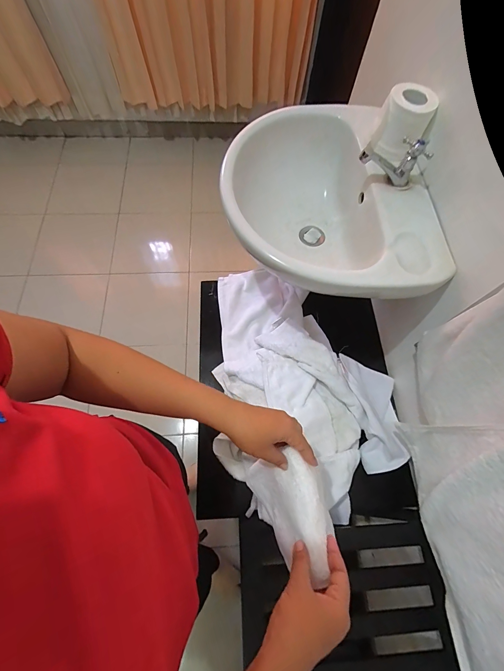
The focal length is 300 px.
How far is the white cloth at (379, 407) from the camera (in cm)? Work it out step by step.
Opposite edges: (346, 356), (372, 474)
True size ≈ 28.8 cm
Size in pixels = √((372 − 346)² + (474 − 356)²) = 121 px
Depth = focal length × true size / size in pixels = 300 × 28.8 / 121 = 71.4 cm
